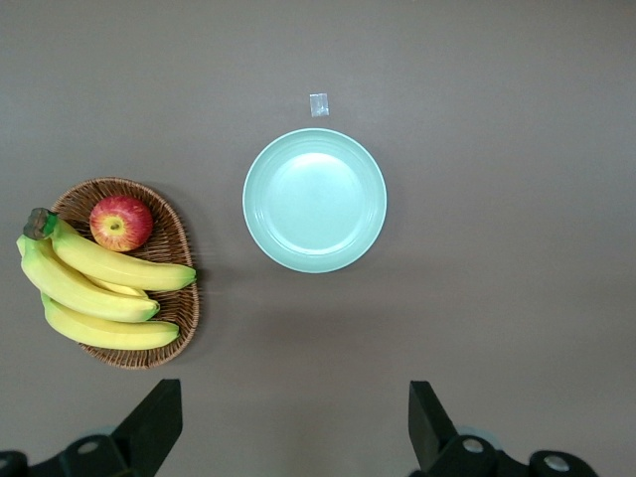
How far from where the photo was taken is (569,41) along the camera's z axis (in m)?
0.510

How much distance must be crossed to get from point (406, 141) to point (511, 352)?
35.7 centimetres

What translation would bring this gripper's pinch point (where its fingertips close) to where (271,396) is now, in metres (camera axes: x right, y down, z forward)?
(-0.067, 0.180, 0.442)

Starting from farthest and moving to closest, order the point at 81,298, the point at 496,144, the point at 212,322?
the point at 212,322, the point at 496,144, the point at 81,298

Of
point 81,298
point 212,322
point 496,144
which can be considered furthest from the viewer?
point 212,322

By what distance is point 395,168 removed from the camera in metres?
0.543

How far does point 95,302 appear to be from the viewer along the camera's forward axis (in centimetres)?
49.5

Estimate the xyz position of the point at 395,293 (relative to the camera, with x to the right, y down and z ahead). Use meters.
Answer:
(0.110, 0.076, 0.574)

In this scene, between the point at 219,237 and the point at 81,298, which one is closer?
the point at 81,298

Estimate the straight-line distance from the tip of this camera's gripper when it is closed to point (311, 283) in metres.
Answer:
0.409

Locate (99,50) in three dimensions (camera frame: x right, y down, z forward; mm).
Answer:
(-303, -264, 523)

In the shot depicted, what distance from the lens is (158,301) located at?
571 millimetres

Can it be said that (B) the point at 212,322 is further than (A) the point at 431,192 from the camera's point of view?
Yes

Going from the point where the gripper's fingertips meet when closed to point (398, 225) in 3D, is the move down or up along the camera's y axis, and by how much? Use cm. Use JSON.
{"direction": "up", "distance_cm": 8.8}

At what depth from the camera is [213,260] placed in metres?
0.570

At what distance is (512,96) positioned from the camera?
52.3 cm

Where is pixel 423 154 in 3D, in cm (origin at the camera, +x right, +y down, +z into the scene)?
(14.4, -12.4, 53.9)

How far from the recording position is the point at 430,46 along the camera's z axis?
514 millimetres

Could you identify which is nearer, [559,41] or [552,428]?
[559,41]

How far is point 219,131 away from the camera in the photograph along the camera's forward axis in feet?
1.768

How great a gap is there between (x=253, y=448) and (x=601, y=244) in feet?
2.030

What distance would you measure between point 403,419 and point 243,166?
0.463 m

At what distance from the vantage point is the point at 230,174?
549 mm

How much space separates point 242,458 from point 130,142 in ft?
1.715

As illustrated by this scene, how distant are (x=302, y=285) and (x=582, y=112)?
1.509 ft

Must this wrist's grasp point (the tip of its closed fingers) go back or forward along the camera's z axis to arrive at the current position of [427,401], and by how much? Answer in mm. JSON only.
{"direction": "back", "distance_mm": 34}

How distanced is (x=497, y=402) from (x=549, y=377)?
0.290 feet
